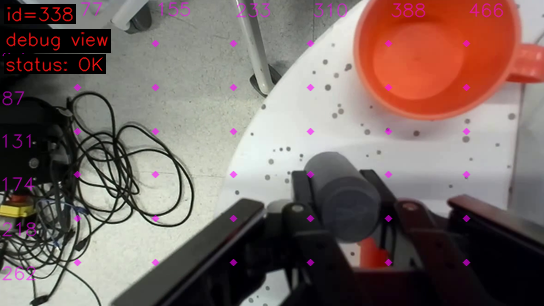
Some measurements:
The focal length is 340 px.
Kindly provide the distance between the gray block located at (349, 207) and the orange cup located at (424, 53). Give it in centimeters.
8.8
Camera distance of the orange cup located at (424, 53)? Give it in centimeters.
16.3
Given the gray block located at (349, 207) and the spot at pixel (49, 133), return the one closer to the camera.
gray block located at (349, 207)
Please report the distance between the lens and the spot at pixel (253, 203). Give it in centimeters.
12.6
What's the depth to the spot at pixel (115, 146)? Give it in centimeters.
90.0
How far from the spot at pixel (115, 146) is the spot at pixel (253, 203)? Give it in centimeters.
87.4
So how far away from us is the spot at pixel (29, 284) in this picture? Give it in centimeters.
107.0
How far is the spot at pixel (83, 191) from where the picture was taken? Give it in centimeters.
96.1
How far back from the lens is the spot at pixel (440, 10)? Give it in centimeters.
15.1
